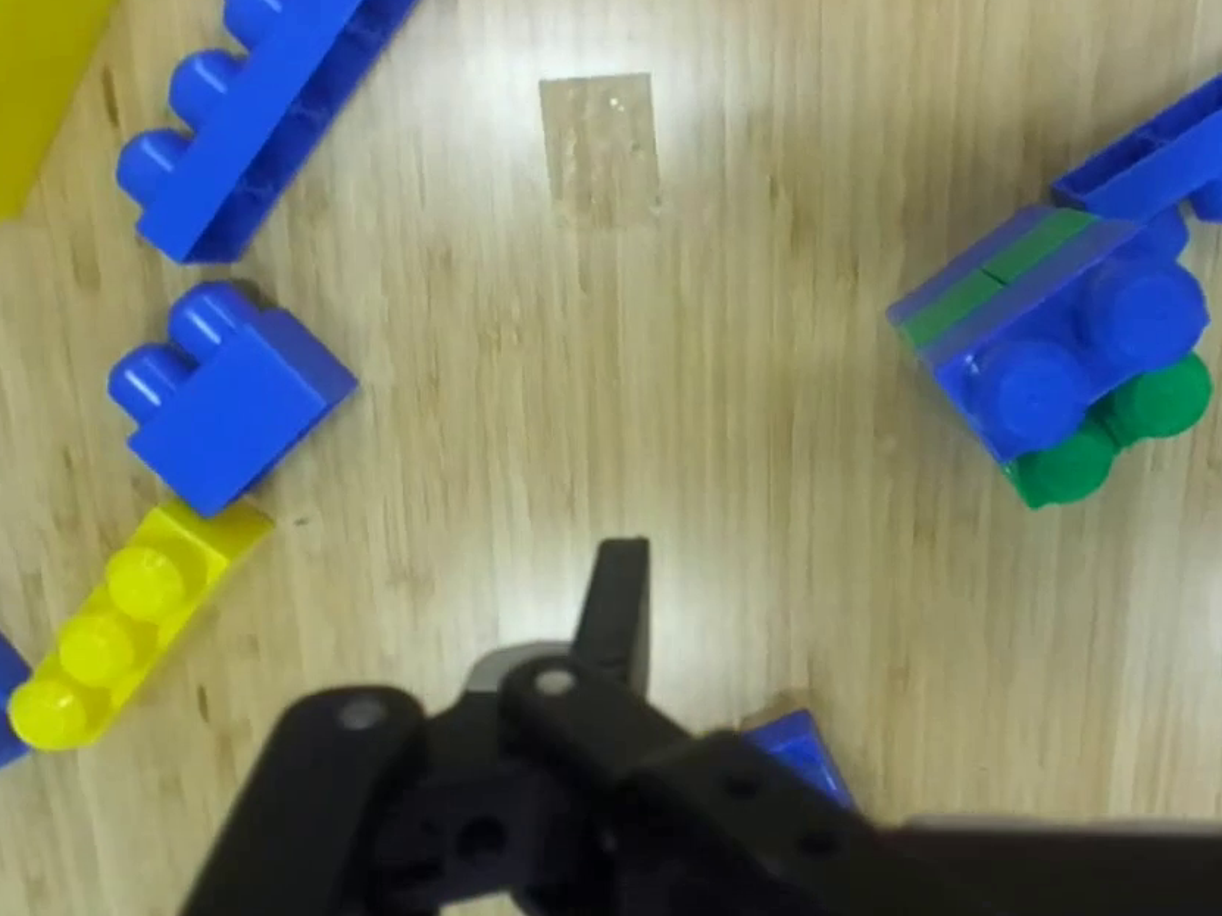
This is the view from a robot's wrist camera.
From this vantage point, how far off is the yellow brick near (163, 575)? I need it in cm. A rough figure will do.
35
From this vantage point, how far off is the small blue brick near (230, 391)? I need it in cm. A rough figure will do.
36
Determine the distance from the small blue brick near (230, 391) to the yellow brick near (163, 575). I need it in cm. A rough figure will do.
6
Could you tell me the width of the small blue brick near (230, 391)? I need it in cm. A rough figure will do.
7
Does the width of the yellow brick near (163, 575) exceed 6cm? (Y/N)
N.
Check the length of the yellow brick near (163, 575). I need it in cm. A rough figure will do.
10
